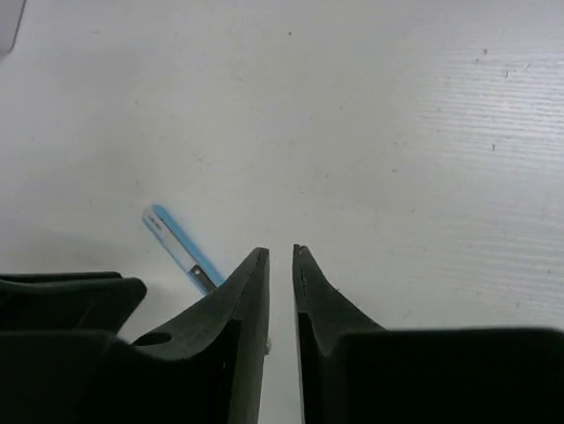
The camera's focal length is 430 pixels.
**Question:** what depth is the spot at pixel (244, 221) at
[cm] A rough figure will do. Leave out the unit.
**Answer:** 31

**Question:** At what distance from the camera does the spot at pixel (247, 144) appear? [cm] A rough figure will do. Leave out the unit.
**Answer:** 31

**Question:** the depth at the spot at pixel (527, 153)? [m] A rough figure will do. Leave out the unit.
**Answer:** 0.24

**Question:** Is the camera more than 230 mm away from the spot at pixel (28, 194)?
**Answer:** yes

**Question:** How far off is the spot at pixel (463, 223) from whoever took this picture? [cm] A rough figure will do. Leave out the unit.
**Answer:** 25

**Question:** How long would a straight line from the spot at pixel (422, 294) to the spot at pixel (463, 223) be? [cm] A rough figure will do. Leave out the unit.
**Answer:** 5

